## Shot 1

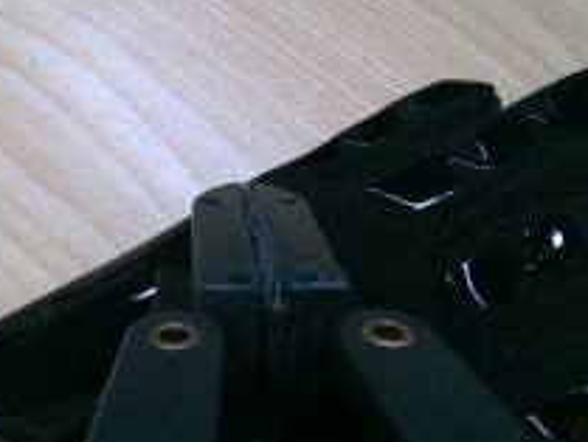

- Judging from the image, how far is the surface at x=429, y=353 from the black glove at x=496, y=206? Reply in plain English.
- I'd say 0.080 m.
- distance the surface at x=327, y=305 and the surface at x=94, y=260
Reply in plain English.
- It comes to 0.081 m.
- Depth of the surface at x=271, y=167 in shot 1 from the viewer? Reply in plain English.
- Depth: 0.157 m.
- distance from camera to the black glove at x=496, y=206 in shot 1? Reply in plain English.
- That's 0.142 m.
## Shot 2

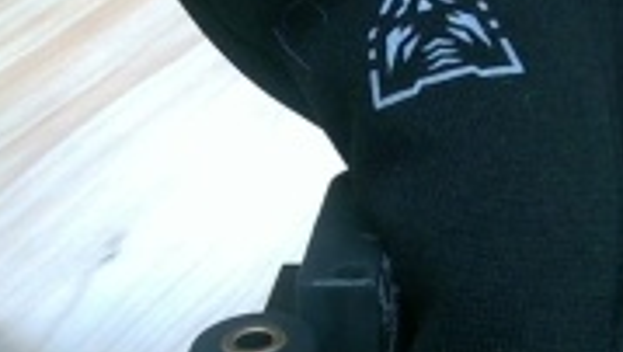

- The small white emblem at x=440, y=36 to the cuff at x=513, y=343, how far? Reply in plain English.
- They're about 0.039 m apart.
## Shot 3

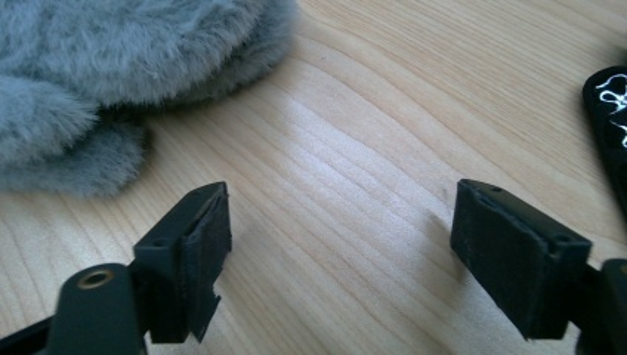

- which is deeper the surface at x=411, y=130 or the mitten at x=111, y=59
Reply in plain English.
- That's the surface at x=411, y=130.
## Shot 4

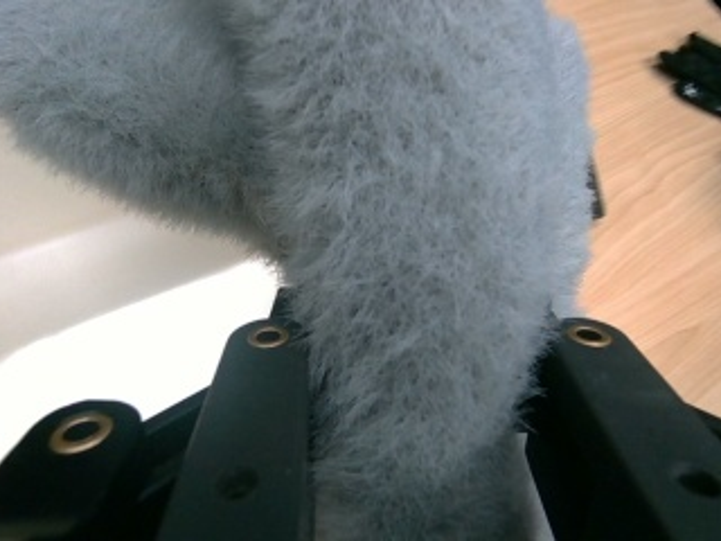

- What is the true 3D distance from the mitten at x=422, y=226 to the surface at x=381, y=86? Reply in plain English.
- The distance is about 0.021 m.
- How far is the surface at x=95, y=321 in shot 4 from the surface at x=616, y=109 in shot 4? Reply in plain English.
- Looks like 0.453 m.
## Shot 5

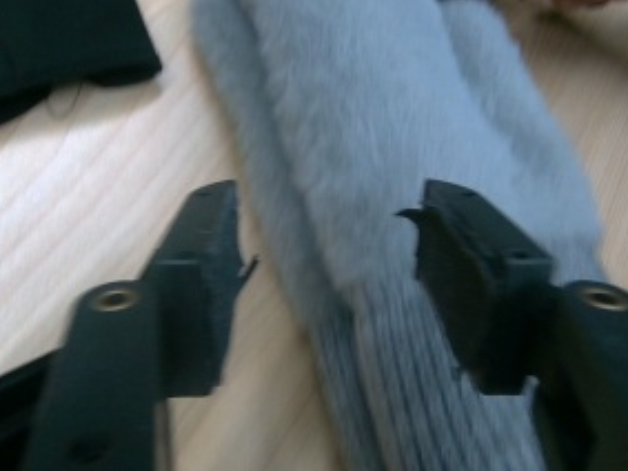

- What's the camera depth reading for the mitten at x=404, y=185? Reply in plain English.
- It's about 0.155 m away.
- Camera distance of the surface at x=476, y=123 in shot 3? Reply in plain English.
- Depth: 0.125 m.
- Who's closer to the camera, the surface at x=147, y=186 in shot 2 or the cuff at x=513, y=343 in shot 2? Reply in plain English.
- It looks like the cuff at x=513, y=343 in shot 2 is nearer.
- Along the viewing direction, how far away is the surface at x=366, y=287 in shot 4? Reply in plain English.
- It's 0.073 m away.
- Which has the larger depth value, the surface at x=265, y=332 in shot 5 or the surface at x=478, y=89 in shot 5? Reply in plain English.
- Looks like the surface at x=478, y=89 in shot 5.
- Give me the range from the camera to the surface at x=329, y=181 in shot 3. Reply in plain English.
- 0.115 m.
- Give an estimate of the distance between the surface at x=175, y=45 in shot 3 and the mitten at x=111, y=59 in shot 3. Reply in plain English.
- Around 0.019 m, point to point.
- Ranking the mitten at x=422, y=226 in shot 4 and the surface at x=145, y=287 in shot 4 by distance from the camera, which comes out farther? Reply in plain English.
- The surface at x=145, y=287 in shot 4 is the more distant one.
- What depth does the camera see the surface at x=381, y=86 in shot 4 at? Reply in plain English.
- Close to 0.072 m.
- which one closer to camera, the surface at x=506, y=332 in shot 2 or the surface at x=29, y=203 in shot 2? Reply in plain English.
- Going with the surface at x=506, y=332 in shot 2.
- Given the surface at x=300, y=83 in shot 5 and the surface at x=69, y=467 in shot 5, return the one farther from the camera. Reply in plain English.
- The farther one is the surface at x=300, y=83 in shot 5.
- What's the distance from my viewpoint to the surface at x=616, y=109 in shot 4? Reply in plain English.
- About 0.443 m.
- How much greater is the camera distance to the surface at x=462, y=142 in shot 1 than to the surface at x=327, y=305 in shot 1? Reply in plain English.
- That's about 0.074 m.
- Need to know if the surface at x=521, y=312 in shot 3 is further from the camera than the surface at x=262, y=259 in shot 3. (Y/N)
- N
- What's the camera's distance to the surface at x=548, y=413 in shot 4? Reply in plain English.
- Close to 0.075 m.
